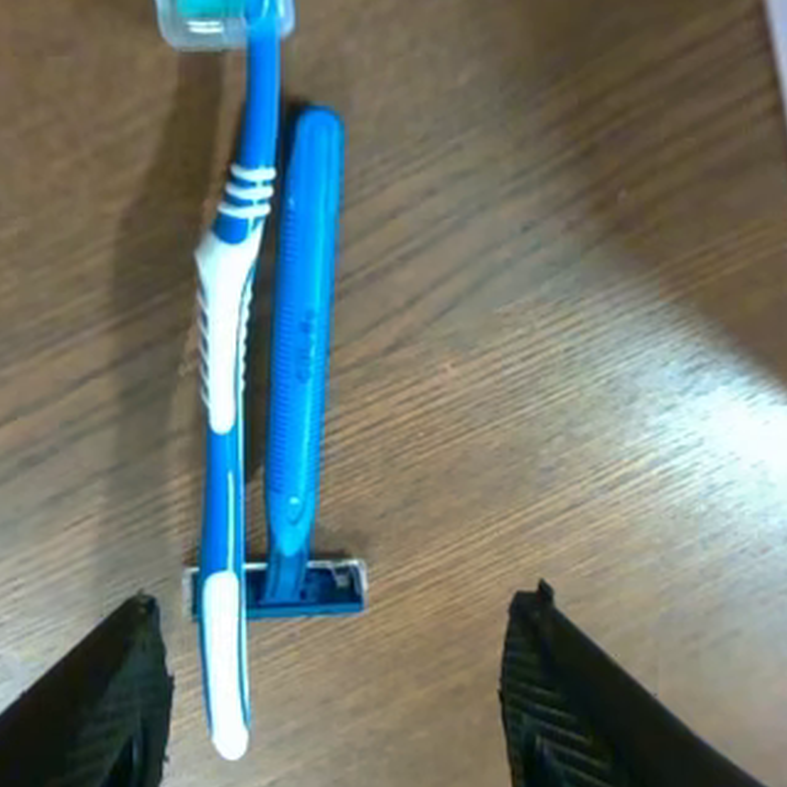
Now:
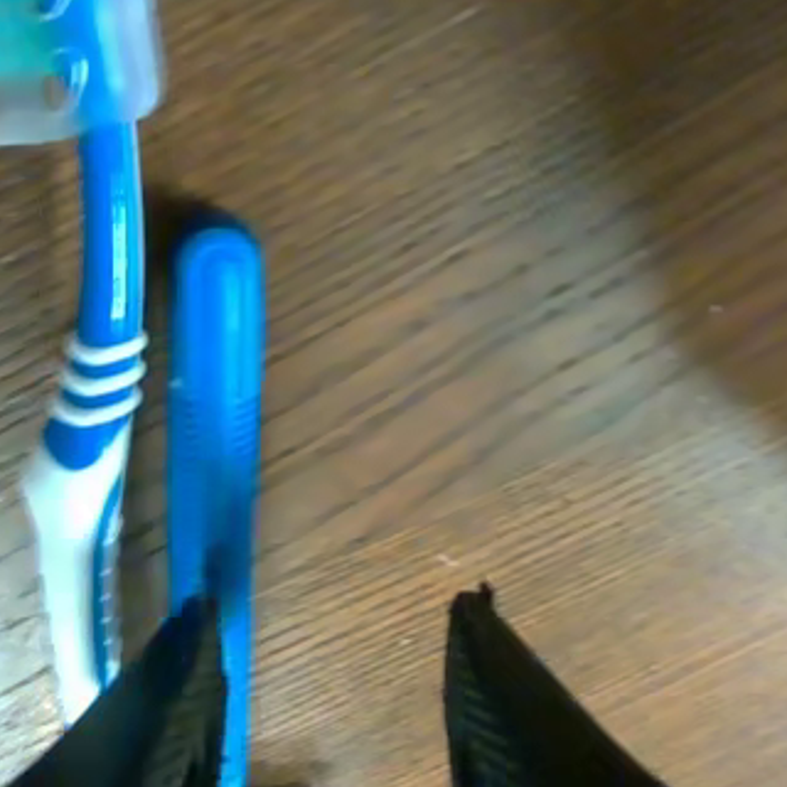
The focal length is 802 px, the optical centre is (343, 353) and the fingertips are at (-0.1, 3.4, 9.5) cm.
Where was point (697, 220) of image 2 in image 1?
[603, 131]
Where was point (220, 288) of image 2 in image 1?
[318, 147]
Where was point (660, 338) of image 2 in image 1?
[585, 213]
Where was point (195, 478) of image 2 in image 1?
[297, 276]
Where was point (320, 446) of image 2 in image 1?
[369, 272]
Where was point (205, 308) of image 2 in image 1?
[309, 159]
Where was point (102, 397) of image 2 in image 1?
[250, 200]
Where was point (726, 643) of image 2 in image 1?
[649, 458]
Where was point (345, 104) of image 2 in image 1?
[389, 44]
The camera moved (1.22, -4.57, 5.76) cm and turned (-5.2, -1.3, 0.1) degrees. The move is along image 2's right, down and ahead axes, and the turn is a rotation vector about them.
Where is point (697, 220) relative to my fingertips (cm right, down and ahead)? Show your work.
Match in image 1: (603, 131)
Lens distortion: small
With the camera's turn undone = (603, 131) rotated by (5.2, 1.3, -0.1) degrees = (631, 48)
Shift in y = 48 - 220 = -172 px
Pixels from centre = 48 - 353 = -305 px
Depth = (focal length * move down - pixels from centre * move ahead) / shift = (802 * (-4.57) - (-305) * 5.76) / (-172) = (-3665.14 - (-1756.8)) / (-172) = -1908.34 / (-172) = 11.1 cm
Right of the camera = (x - centre x) * depth / focal length = (697 - 343) * 11.1 / 802 = 4.9 cm
Down from the camera = (y - centre y) * depth / focal length = (220 - 353) * 11.1 / 802 = -1.8 cm
Offset = (right, down, depth) - fingertips = (4.9, -1.8, 11.1) - (-0.1, 3.4, 9.5) = (5.0, -5.2, 1.6) cm
If I closed now, would that point be between the fingertips? no
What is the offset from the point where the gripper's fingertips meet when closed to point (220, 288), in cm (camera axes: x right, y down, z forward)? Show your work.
Match in image 1: (318, 147)
Lens distortion: small
With the camera's turn undone = (318, 147) rotated by (5.2, 1.3, -0.1) degrees = (335, 67)
Shift in y = 67 - 288 = -221 px
Pixels from centre = 67 - 353 = -286 px
Depth = (focal length * move down - pixels from centre * move ahead) / shift = (802 * (-4.57) - (-286) * 5.76) / (-221) = (-3665.14 - (-1647.36)) / (-221) = -2017.78 / (-221) = 9.1 cm
Right of the camera = (x - centre x) * depth / focal length = (220 - 343) * 9.1 / 802 = -1.4 cm
Down from the camera = (y - centre y) * depth / focal length = (288 - 353) * 9.1 / 802 = -0.7 cm
Offset = (right, down, depth) - fingertips = (-1.4, -0.7, 9.1) - (-0.1, 3.4, 9.5) = (-1.3, -4.1, -0.4) cm
If I closed now, would that point be between the fingertips? no
